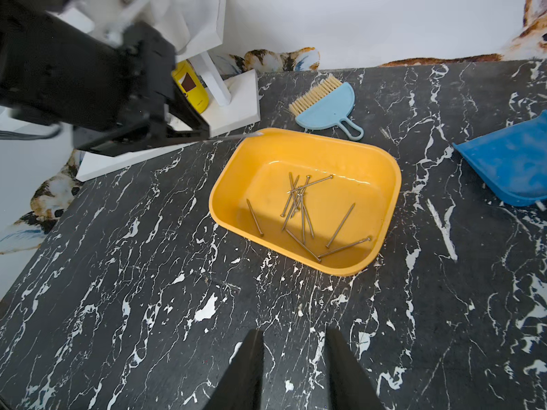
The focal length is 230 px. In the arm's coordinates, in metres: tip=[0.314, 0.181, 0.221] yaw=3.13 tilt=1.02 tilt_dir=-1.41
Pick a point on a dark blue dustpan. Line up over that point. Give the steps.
Dark blue dustpan: at (534, 160)
Where the gripper would land: (343, 349)
Error right in the picture ≈ 0.264 m
Error up in the picture ≈ 0.198 m
Picture right, in the arm's axes = (cos(yaw), sin(yaw)) = (cos(3.13), sin(3.13)) = (-1.000, 0.012)
Picture up, in the arm's axes = (-sin(yaw), cos(yaw)) = (-0.012, -1.000)
Move = error right × picture right + error up × picture up = 0.264 × (-1.000, 0.012) + 0.198 × (-0.012, -1.000) = (-0.266, -0.195) m
Goal = tip + move = (0.314, 0.181) + (-0.266, -0.195) = (0.048, -0.014) m
Length of the move = √((-0.266)² + (-0.195)²) = 0.330 m
Lined up before moving (within 0.02 m)? 0.330 ≥ 0.02, so no
